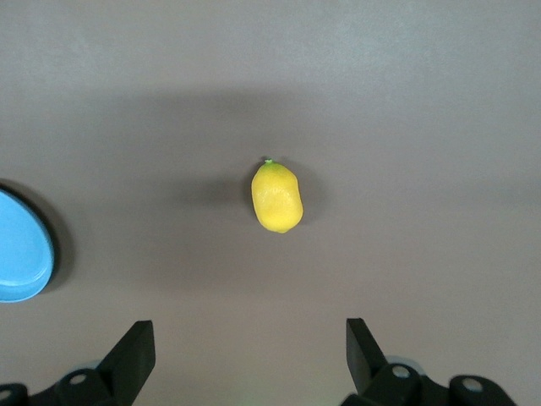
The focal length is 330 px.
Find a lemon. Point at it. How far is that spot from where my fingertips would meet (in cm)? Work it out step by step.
Where the fingertips would meet: pixel (251, 323), depth ≈ 16.4 cm
Lemon: pixel (275, 185), depth ≈ 38.1 cm
Ahead = object depth - fingertip depth = 38.1 - 16.4 = 21.7 cm
Right of the fingertips ≈ 1.4 cm
Down from the fingertips ≈ -8.1 cm
Straight-line distance = √(ahead² + right² + down²) = √(21.7² + 1.4² + (-8.1)²) = 23.2 cm
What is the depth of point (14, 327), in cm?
57.1
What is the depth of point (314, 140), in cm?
40.7
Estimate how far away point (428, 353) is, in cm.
51.4
